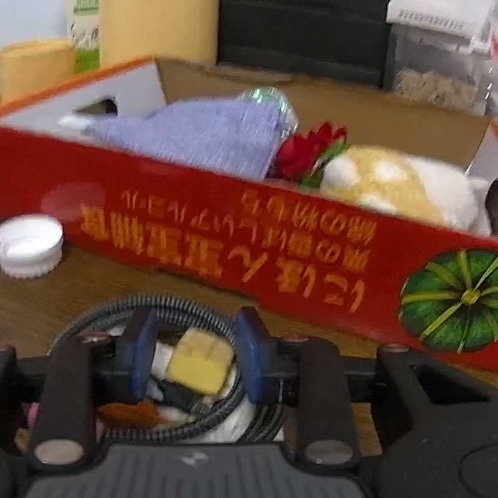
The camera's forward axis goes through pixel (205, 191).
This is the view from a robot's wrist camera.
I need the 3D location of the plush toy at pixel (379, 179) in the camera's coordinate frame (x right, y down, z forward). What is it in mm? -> (101, -16, 240)
